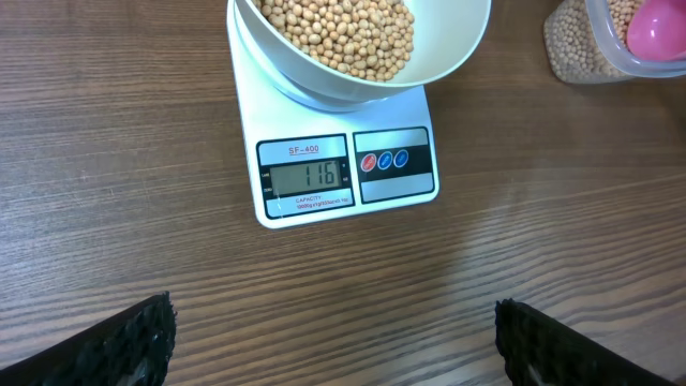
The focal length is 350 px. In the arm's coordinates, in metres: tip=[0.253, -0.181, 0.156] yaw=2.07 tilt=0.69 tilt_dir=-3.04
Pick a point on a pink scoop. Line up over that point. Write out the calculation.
Pink scoop: at (656, 38)
Where the gripper would land: (272, 277)
Offset right in the picture ≈ 0.360 m
Offset up in the picture ≈ 0.232 m
Picture right, in the arm's axes = (cos(yaw), sin(yaw)) = (cos(2.07), sin(2.07)) = (-0.479, 0.878)
Picture up, in the arm's axes = (-sin(yaw), cos(yaw)) = (-0.878, -0.479)
Move = offset right × picture right + offset up × picture up = 0.360 × (-0.479, 0.878) + 0.232 × (-0.878, -0.479) = (-0.376, 0.205) m
Target = tip + move = (0.253, -0.181) + (-0.376, 0.205) = (-0.123, 0.024) m
Distance to move = √((-0.376)² + 0.205²) = 0.428 m
Lined up already (within 0.02 m)? 0.428 ≥ 0.02, so no
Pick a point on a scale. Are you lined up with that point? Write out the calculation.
Scale: at (341, 154)
Where the gripper would land: (272, 277)
Offset right in the picture ≈ 0.045 m
Offset up in the picture ≈ 0.091 m
Picture right, in the arm's axes = (cos(yaw), sin(yaw)) = (cos(2.07), sin(2.07)) = (-0.479, 0.878)
Picture up, in the arm's axes = (-sin(yaw), cos(yaw)) = (-0.878, -0.479)
Move = offset right × picture right + offset up × picture up = 0.045 × (-0.479, 0.878) + 0.091 × (-0.878, -0.479) = (-0.101, -0.004) m
Target = tip + move = (0.253, -0.181) + (-0.101, -0.004) = (0.152, -0.185) m
Distance to move = √((-0.101)² + (-0.004)²) = 0.101 m
Lined up (within 0.02 m)? 0.101 ≥ 0.02, so no
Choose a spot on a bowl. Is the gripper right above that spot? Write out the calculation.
Bowl: at (451, 20)
Where the gripper would land: (272, 277)
Offset right in the picture ≈ 0.107 m
Offset up in the picture ≈ 0.180 m
Picture right, in the arm's axes = (cos(yaw), sin(yaw)) = (cos(2.07), sin(2.07)) = (-0.479, 0.878)
Picture up, in the arm's axes = (-sin(yaw), cos(yaw)) = (-0.878, -0.479)
Move = offset right × picture right + offset up × picture up = 0.107 × (-0.479, 0.878) + 0.180 × (-0.878, -0.479) = (-0.209, 0.008) m
Target = tip + move = (0.253, -0.181) + (-0.209, 0.008) = (0.044, -0.173) m
Distance to move = √((-0.209)² + 0.008²) = 0.209 m
Lined up (within 0.02 m)? 0.209 ≥ 0.02, so no
